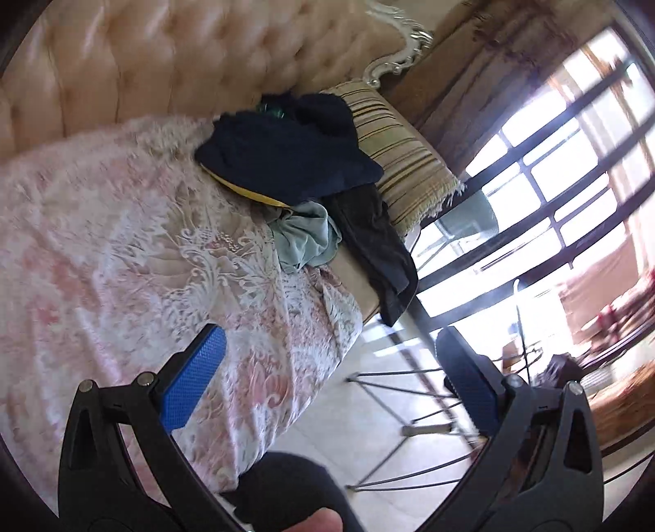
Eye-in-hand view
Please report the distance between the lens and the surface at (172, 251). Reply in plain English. 27.5 centimeters or so.
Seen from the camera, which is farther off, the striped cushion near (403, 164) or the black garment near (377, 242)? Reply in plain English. The striped cushion, it's more distant.
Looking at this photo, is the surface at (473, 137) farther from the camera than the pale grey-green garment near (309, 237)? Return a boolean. true
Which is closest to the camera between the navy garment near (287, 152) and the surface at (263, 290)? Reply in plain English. Should be the surface at (263, 290).
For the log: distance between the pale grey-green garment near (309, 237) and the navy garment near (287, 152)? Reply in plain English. About 18.2 centimeters, straight-line.
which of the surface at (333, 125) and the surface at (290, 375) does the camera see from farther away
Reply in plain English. That's the surface at (333, 125).
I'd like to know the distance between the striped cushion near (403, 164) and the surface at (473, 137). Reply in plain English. Just about 42.5 centimeters.
